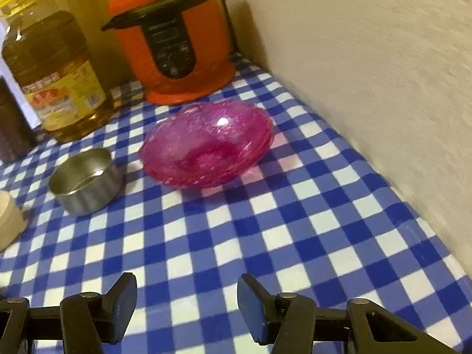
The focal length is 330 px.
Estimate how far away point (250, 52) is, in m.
0.716
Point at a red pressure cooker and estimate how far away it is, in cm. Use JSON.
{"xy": [166, 21], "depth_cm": 51.4}
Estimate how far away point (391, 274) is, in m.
0.264
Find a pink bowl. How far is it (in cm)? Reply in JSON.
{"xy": [205, 145], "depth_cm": 48.9}
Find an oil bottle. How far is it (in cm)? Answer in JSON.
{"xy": [46, 55], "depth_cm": 55.1}
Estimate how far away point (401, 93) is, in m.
0.268
